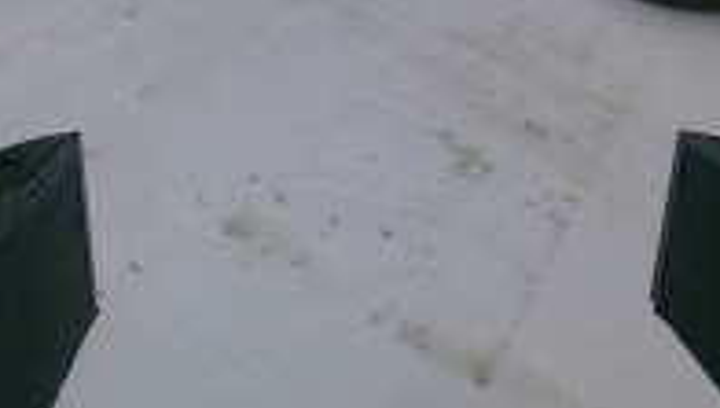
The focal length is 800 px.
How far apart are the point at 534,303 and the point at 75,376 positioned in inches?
4.45

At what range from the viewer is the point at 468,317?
7.88 inches

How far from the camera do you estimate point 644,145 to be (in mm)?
267

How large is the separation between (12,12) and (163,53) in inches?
2.02

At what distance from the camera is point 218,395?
0.559 feet

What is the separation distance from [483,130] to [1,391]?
198mm

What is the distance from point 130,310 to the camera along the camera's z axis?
180mm

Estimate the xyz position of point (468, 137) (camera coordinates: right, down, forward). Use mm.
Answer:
(33, -21, 250)

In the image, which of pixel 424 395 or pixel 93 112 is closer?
pixel 424 395

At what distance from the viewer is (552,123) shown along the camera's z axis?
0.868 feet

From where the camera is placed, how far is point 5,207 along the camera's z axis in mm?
80

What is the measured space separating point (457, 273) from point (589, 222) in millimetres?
49

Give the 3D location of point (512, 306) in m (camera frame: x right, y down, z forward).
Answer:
(0.038, 0.026, 0.206)

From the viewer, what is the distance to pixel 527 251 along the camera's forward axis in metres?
0.22

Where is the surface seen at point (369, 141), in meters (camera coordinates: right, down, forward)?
(0.002, -0.019, 0.239)

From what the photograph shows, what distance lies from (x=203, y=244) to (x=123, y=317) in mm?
29

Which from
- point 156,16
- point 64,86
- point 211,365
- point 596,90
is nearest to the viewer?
point 211,365

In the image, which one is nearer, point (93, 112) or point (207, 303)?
point (207, 303)

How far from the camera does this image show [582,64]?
0.29 metres

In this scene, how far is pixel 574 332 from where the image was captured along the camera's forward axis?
204mm

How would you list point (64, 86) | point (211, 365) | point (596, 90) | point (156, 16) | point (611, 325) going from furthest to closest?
point (596, 90)
point (156, 16)
point (64, 86)
point (611, 325)
point (211, 365)

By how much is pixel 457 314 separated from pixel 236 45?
0.12 m

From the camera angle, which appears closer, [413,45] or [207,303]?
[207,303]
